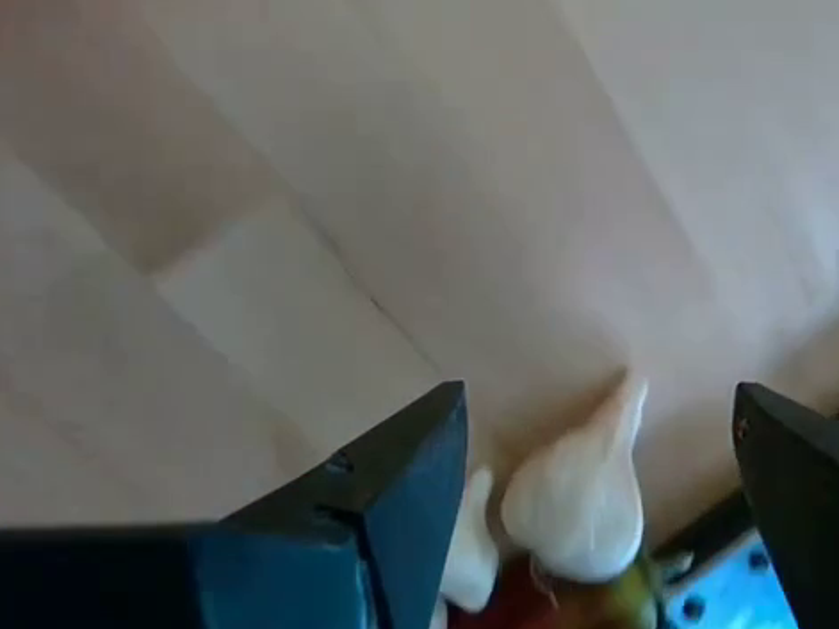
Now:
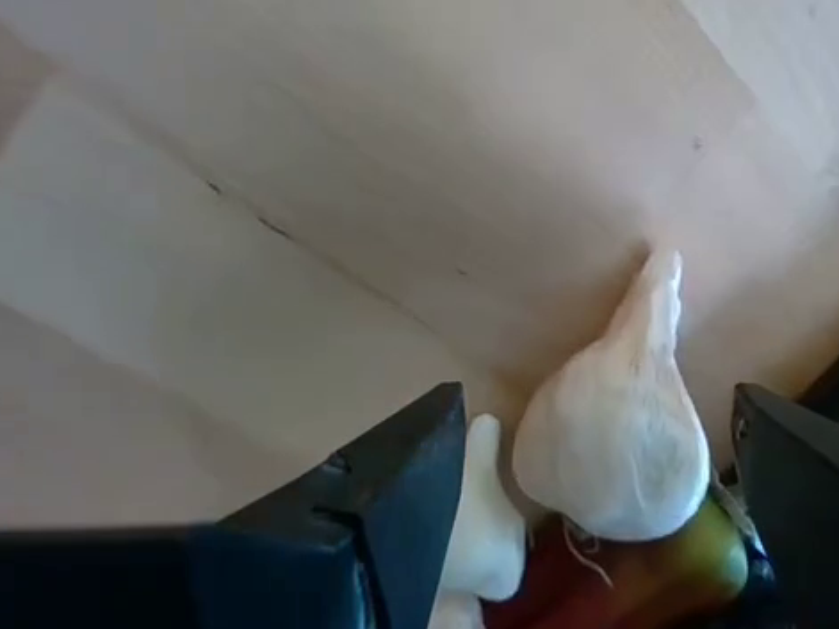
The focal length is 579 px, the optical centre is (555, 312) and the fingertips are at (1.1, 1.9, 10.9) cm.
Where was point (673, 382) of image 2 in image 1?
[628, 470]
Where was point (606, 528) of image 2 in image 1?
[561, 564]
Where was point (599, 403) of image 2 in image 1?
[574, 473]
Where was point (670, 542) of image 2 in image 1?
[603, 590]
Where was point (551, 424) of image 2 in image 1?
[536, 483]
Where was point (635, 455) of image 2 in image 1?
[593, 516]
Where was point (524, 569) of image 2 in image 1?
[492, 591]
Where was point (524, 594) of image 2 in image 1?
[483, 614]
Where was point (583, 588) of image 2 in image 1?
[531, 616]
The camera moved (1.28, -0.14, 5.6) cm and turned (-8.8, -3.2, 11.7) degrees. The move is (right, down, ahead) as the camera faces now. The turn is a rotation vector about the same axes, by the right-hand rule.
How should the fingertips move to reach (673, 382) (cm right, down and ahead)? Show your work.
Match in image 1: (628, 470)
Lens distortion: small
Corrected for the turn = (628, 470) rotated by (8.8, 3.2, -11.7) degrees = (680, 358)
Parallax in y = 358 − 382 = -24 px
Pixels from centre = 358 − 312 = 46 px
Depth = (focal length × move down − pixels from centre × move ahead) ÷ parallax = (579 × (-0.14) − 46 × 5.6) ÷ (-24) = (-81.06 − 257.6) ÷ (-24) = -338.66 ÷ (-24) = 14.1 cm
Right of the camera = (x − centre x) × depth ÷ focal length = (673 − 555) × 14.1 ÷ 579 = 2.9 cm
Down from the camera = (y − centre y) × depth ÷ focal length = (382 − 312) × 14.1 ÷ 579 = 1.7 cm
Offset = (right, down, depth) − fingertips = (2.9, 1.7, 14.1) − (1.1, 1.9, 10.9) = (1.8, -0.2, 3.2) cm
Would the fingertips close on that exact spot? no
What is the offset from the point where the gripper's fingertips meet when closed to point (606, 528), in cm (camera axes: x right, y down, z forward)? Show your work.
Match in image 1: (561, 564)
Lens distortion: small
Corrected for the turn = (561, 564) rotated by (8.8, 3.2, -11.7) degrees = (632, 456)
Parallax in y = 456 − 528 = -72 px
Pixels from centre = 456 − 312 = 144 px
Depth = (focal length × move down − pixels from centre × move ahead) ÷ parallax = (579 × (-0.14) − 144 × 5.6) ÷ (-72) = (-81.06 − 806.4) ÷ (-72) = -887.46 ÷ (-72) = 12.3 cm
Right of the camera = (x − centre x) × depth ÷ focal length = (606 − 555) × 12.3 ÷ 579 = 1.1 cm
Down from the camera = (y − centre y) × depth ÷ focal length = (528 − 312) × 12.3 ÷ 579 = 4.6 cm
Offset = (right, down, depth) − fingertips = (1.1, 4.6, 12.3) − (1.1, 1.9, 10.9) = (0.0, 2.7, 1.4) cm
Would the fingertips close on that exact spot? no
